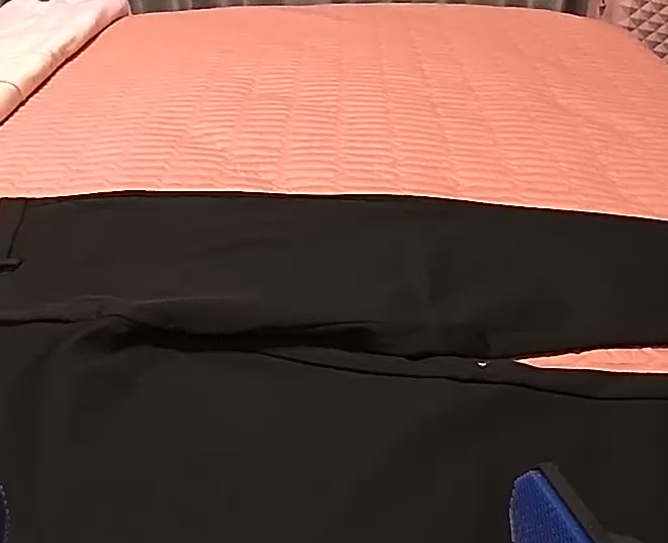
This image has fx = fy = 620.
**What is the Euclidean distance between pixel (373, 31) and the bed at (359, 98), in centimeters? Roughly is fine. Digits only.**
32

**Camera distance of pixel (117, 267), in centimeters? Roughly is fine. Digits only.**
56

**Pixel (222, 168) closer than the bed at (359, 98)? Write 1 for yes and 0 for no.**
1

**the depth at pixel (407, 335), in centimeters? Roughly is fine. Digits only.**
47

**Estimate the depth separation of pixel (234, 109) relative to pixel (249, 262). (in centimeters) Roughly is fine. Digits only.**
29

